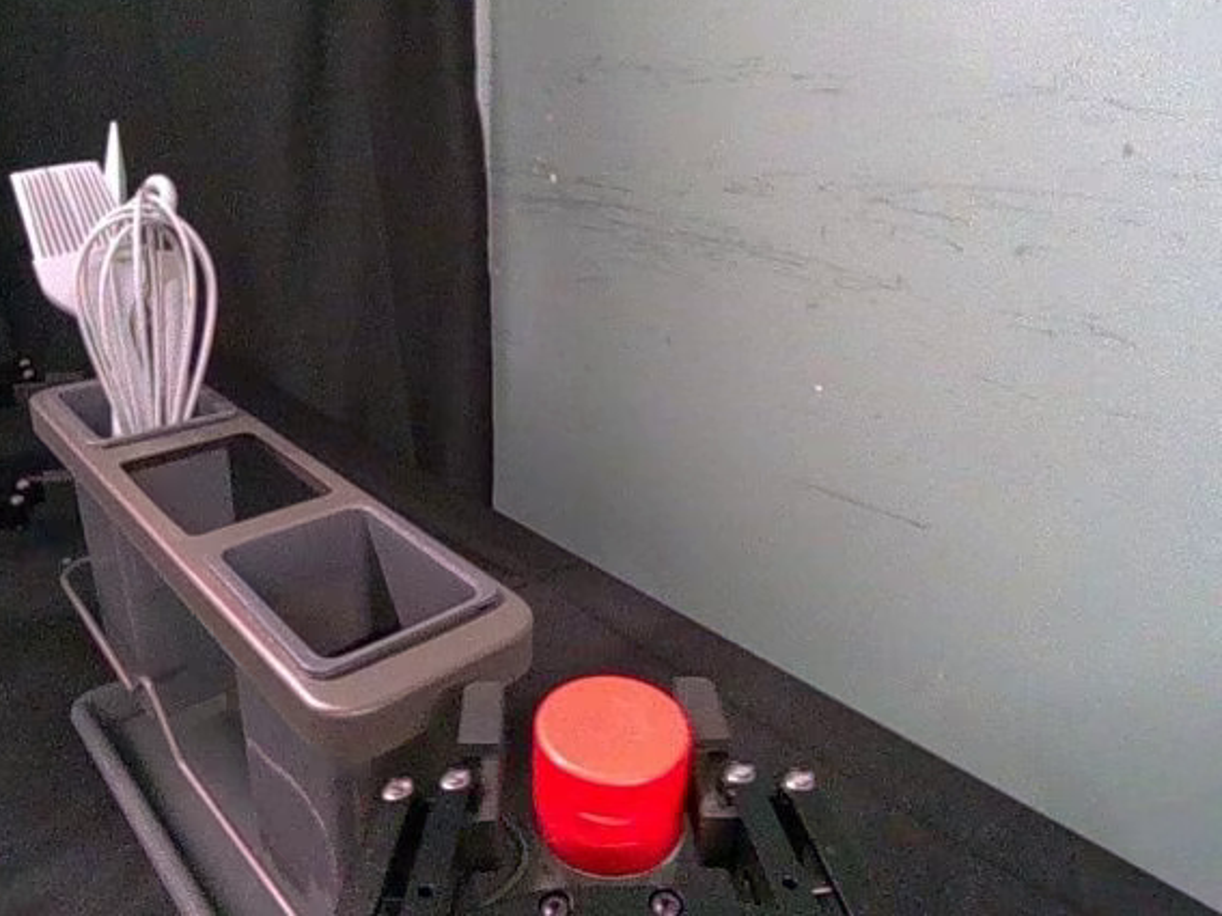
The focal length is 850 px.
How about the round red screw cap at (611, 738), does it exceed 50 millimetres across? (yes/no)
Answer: no
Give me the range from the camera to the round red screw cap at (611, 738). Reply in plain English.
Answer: Looking through the camera, the round red screw cap at (611, 738) is about 131 millimetres away.
